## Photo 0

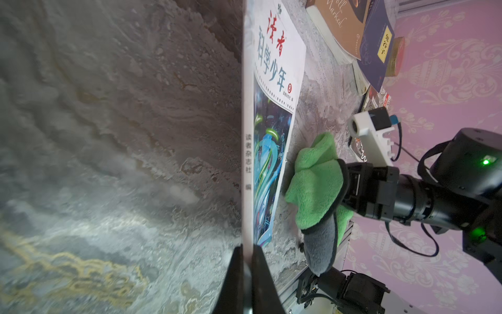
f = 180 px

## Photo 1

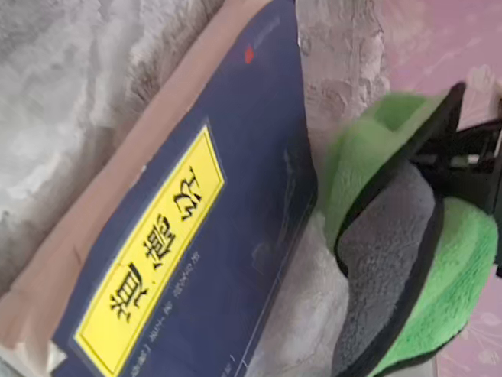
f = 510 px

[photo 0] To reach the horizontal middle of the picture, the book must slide left.
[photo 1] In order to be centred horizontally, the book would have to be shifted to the right.
